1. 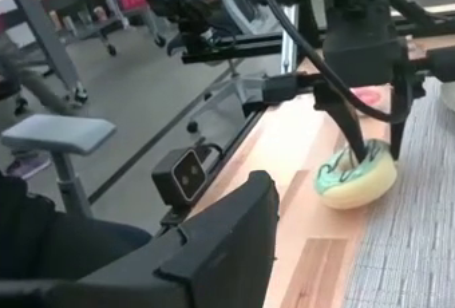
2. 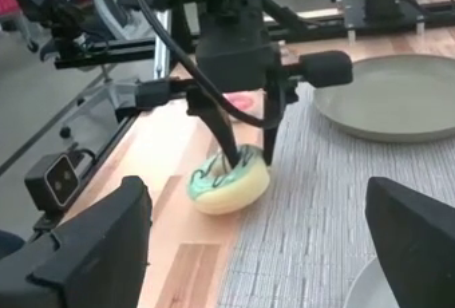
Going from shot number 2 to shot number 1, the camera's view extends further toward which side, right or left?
left
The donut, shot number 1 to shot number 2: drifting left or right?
left
